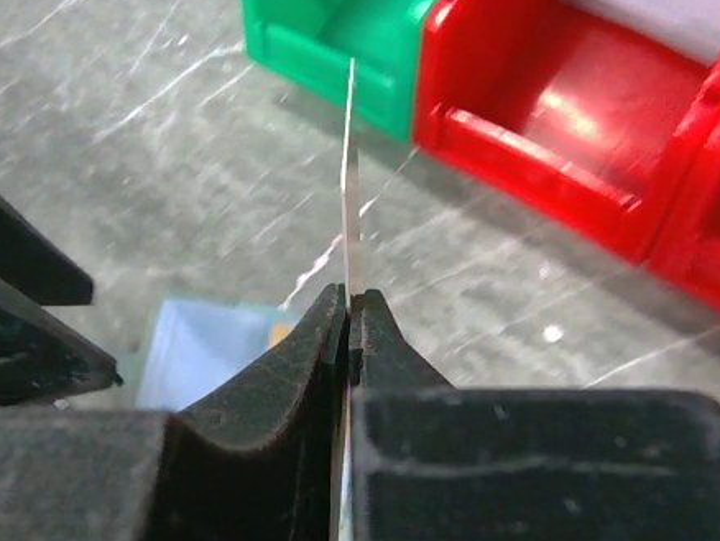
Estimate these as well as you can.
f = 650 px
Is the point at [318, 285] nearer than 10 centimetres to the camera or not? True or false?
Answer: false
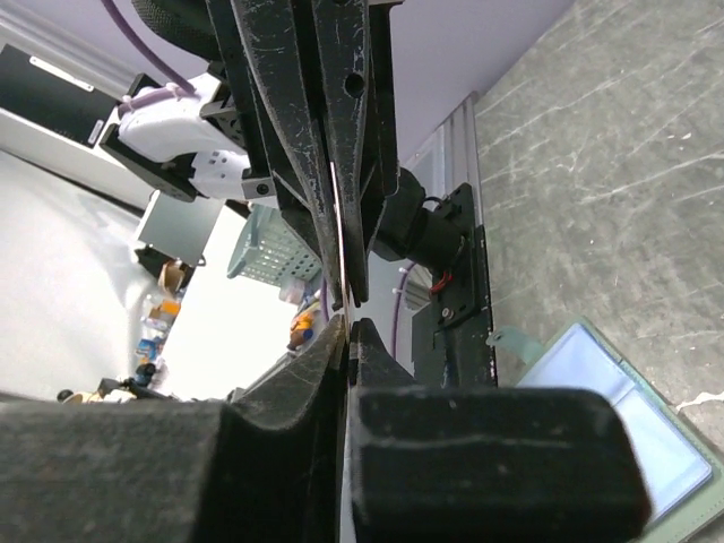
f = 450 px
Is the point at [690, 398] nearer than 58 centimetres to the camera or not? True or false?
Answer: true
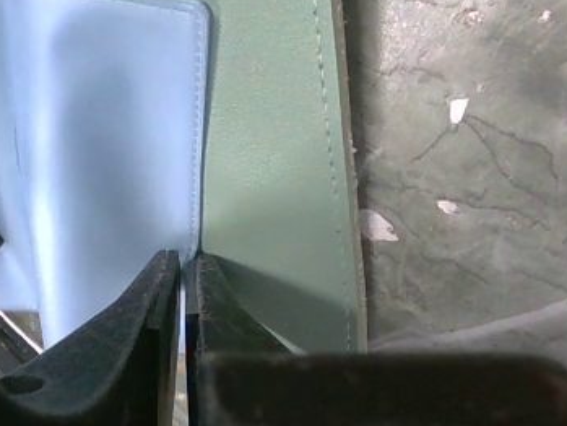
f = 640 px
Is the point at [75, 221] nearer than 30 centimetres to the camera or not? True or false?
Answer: true
